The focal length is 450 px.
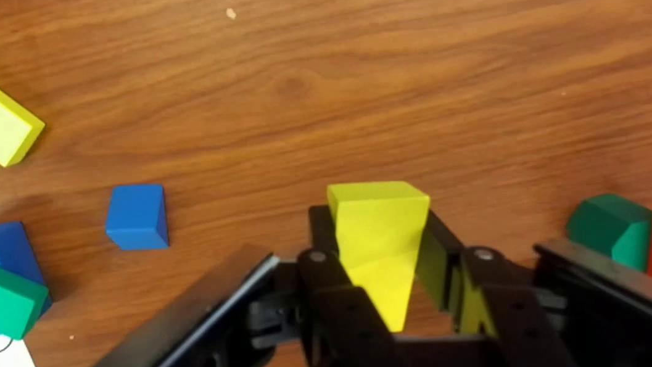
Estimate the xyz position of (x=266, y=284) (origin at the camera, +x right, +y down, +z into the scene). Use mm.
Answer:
(-15, 25, 111)

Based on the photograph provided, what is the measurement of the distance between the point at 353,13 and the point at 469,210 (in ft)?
0.429

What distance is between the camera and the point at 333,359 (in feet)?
0.288

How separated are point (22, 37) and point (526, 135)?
28.6cm

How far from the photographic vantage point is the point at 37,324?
29.1 centimetres

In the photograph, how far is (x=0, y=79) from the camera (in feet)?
0.813

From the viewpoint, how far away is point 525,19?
0.800ft

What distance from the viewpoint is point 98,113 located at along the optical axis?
25.4 cm

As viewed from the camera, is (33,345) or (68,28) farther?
(33,345)

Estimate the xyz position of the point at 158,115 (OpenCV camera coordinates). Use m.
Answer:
(-0.096, -0.039, 0.255)

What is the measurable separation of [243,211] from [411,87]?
4.76 inches

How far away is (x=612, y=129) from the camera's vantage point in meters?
0.261

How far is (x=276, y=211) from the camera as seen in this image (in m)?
0.272

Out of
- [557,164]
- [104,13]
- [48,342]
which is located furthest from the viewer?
[48,342]

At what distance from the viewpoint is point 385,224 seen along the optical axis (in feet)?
0.483

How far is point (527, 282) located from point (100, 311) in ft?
0.885

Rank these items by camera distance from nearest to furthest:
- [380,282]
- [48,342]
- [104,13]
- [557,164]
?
[380,282]
[104,13]
[557,164]
[48,342]

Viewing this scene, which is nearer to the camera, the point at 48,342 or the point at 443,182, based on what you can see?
the point at 443,182

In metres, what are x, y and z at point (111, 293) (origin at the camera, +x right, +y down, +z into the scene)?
(-0.139, 0.072, 0.286)

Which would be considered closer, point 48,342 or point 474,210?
point 474,210

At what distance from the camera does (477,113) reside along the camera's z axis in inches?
10.13

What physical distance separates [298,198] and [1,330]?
0.594 ft

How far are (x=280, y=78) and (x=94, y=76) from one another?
0.343 feet
